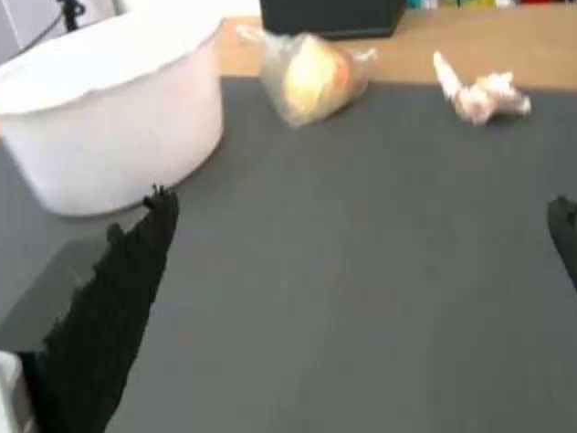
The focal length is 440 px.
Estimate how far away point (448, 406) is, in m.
0.226
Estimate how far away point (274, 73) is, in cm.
49.1
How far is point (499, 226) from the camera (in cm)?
31.7
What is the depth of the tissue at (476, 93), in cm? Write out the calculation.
True size ~ 8.5 cm
Edge pixels: (438, 82), (529, 109)
Apparent size = sqrt((529 - 438)**2 + (109 - 82)**2) = 95 px
Distance from the camera = focal length * true size / apparent size = 440 * 8.5 / 95 = 39.4 cm
